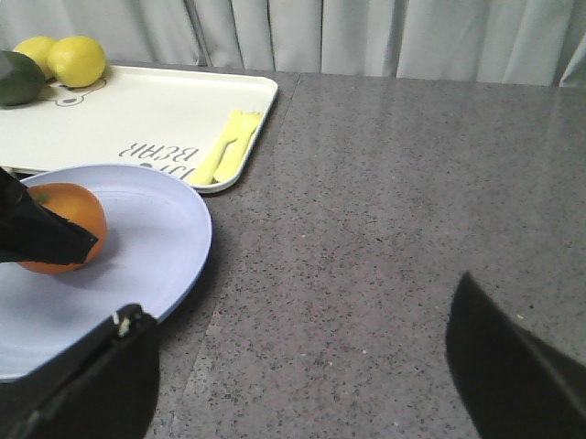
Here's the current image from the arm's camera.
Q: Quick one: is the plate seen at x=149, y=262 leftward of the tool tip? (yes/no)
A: Yes.
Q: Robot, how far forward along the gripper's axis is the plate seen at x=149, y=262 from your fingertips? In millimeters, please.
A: 237 millimeters.
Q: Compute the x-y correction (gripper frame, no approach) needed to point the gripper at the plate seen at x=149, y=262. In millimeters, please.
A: 121 millimeters left, then 103 millimeters down.
